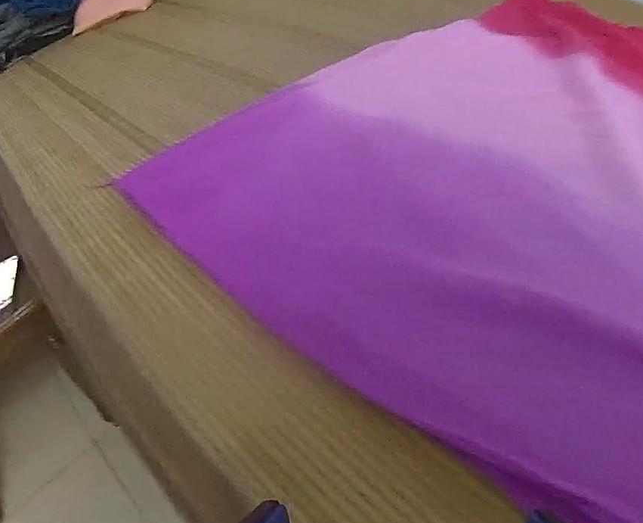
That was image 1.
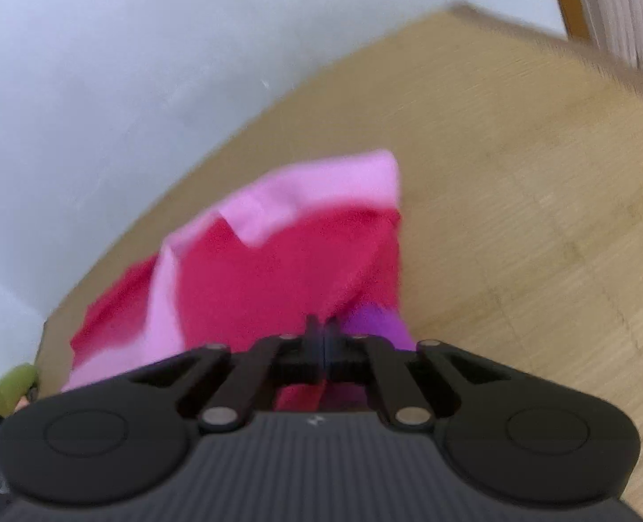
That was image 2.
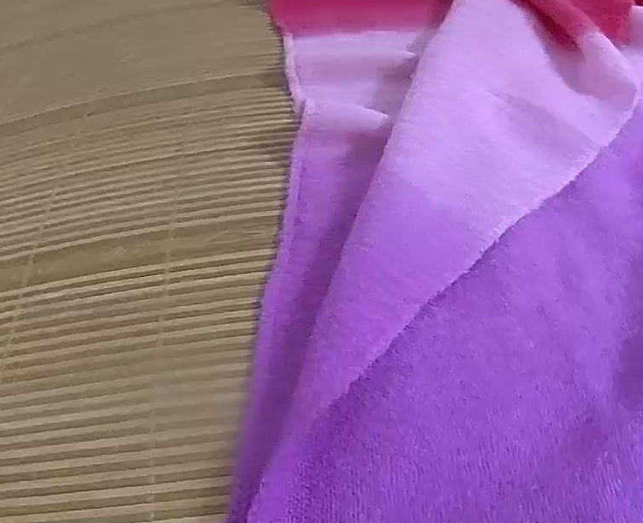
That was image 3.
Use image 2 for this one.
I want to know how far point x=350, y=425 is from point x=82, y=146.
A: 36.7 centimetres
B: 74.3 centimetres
B
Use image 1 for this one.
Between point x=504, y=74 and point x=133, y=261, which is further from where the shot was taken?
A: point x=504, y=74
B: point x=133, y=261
A
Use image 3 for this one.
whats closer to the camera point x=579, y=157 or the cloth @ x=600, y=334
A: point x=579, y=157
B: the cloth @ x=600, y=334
B
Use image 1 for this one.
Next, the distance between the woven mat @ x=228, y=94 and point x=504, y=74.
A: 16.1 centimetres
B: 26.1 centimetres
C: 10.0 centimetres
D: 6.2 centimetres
B
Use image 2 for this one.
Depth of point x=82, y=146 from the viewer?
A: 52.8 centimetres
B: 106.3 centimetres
A
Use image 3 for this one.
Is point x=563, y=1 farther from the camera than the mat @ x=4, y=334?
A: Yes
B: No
A
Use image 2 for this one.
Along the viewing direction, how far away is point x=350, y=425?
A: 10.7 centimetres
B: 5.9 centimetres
B
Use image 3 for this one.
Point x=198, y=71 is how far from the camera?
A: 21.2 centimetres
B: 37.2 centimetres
B
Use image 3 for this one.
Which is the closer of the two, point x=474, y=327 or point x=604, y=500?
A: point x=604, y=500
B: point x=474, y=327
A
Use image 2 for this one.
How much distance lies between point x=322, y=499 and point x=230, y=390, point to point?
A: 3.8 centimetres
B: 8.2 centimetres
A
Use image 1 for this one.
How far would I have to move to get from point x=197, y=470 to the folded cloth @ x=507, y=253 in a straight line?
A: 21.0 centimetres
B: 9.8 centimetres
A
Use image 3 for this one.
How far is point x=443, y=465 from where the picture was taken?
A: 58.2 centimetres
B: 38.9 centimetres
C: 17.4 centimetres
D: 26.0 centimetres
C
